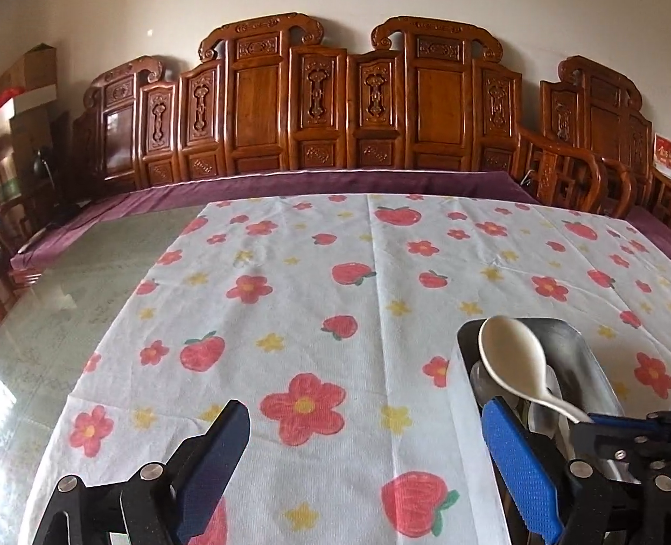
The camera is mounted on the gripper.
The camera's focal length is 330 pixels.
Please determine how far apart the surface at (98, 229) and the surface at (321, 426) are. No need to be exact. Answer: roughly 736 mm
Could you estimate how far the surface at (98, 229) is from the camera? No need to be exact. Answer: 646 mm, roughly.
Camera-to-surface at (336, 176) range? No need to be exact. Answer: It's 1116 mm away.
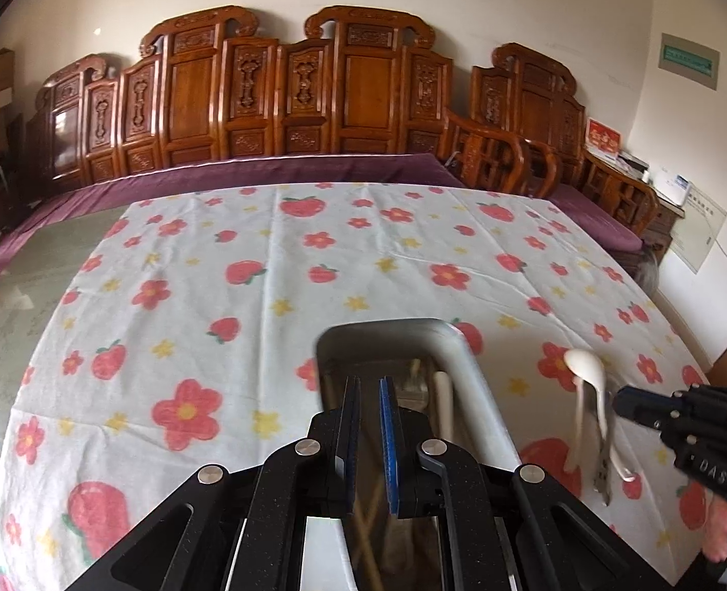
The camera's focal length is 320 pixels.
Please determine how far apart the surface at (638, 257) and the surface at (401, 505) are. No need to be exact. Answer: roughly 1493 mm
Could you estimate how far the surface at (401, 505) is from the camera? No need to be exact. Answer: 62 mm, roughly.
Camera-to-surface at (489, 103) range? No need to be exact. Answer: It's 1125 mm away.
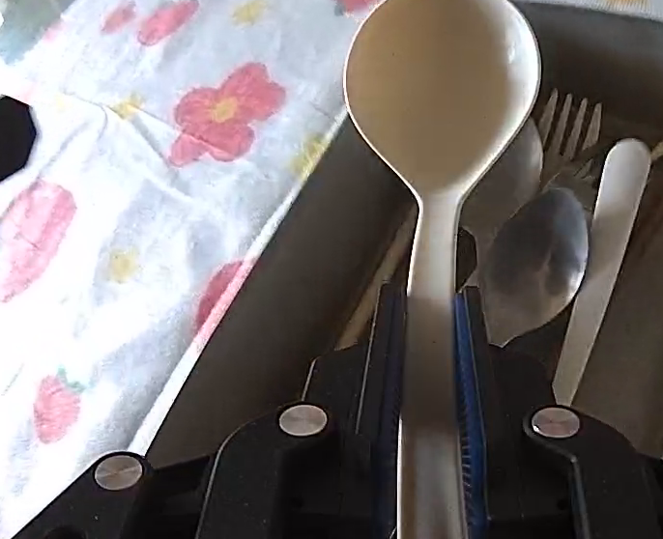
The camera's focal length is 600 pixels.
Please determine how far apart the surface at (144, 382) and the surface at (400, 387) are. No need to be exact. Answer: roughly 165 mm
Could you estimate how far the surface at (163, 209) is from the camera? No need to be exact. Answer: 277 mm, roughly.
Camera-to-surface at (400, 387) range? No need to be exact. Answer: It's 98 mm away.
